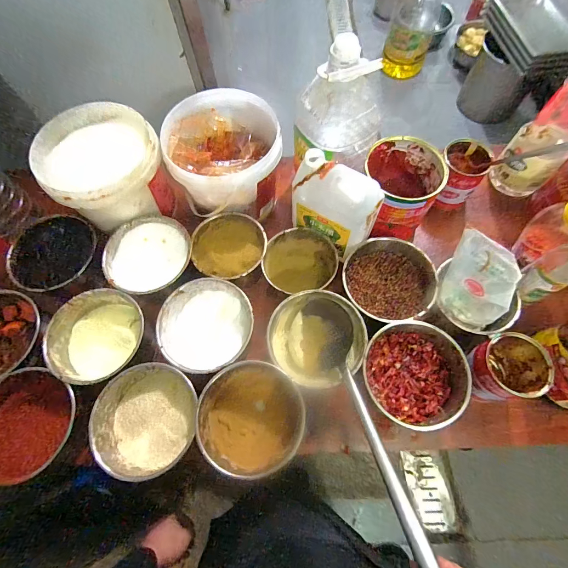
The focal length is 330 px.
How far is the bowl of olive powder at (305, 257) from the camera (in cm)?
68.3
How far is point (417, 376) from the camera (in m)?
0.538
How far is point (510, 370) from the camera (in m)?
0.526
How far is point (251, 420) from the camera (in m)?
0.515
